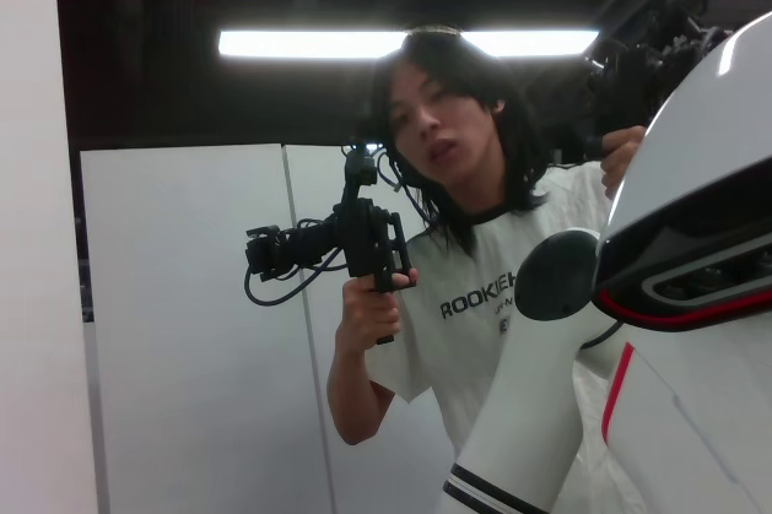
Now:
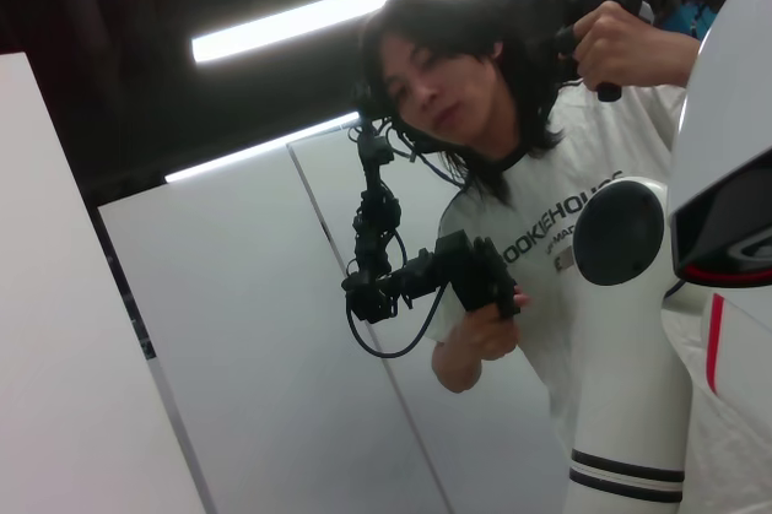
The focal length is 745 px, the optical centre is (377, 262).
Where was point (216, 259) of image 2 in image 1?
[181, 234]
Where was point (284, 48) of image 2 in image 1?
[308, 66]
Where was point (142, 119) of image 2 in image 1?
[152, 94]
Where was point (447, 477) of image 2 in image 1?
[344, 509]
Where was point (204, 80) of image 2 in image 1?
[224, 73]
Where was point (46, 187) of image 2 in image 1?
[35, 105]
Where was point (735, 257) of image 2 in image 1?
[647, 293]
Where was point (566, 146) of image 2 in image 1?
[542, 219]
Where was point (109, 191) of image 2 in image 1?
hidden
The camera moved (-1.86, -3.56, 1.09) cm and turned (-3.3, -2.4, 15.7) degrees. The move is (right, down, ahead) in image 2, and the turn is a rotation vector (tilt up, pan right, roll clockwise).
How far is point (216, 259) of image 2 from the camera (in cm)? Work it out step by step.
Same point in image 1: (181, 234)
Lens distortion: small
With the camera's turn undone = (181, 234) rotated by (3.3, 2.4, -15.7) degrees = (207, 241)
Shift in y = 241 - 259 = -18 px
Pixels from centre = 241 - 262 = -21 px
Depth = (focal length * move down - pixels from centre * move ahead) / shift = (745 * (-3.56) - (-21) * 1.09) / (-18) = (-2652.2 - (-22.89)) / (-18) = -2629.31 / (-18) = 146.1 cm
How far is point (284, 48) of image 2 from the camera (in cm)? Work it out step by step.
Same point in image 1: (308, 66)
Lens distortion: small
With the camera's turn undone = (308, 66) rotated by (3.3, 2.4, -15.7) degrees = (281, 43)
Shift in y = 43 - 48 = -5 px, too small to triangulate
Estimated depth: about 446.8 cm
